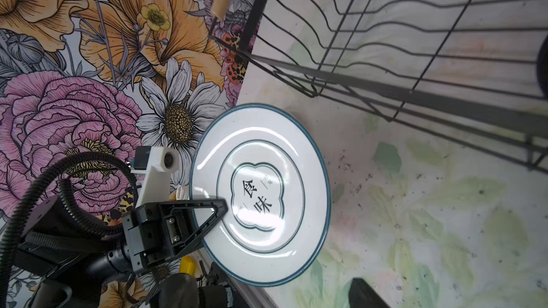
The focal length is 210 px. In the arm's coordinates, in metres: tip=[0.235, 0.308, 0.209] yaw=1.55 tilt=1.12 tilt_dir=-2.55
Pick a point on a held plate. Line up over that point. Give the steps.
Held plate: pixel (265, 168)
Spot straight below the gripper: (417, 270)
Error right in the image ≈ -0.087 m
Error up in the image ≈ 0.098 m
Image right, in the arm's axes = (cos(yaw), sin(yaw)) = (cos(1.55), sin(1.55)) = (0.021, 1.000)
Image up, in the arm's axes = (-sin(yaw), cos(yaw)) = (-1.000, 0.021)
Move = error right · image right + error up · image up = -0.087 · (0.021, 1.000) + 0.098 · (-1.000, 0.021) = (-0.100, -0.085) m
New position = tip + move = (0.235, 0.308) + (-0.100, -0.085) = (0.135, 0.223) m
Distance to move = √((-0.100)² + (-0.085)²) = 0.131 m
Lined up to begin with (within 0.02 m)? 0.131 ≥ 0.02, so no
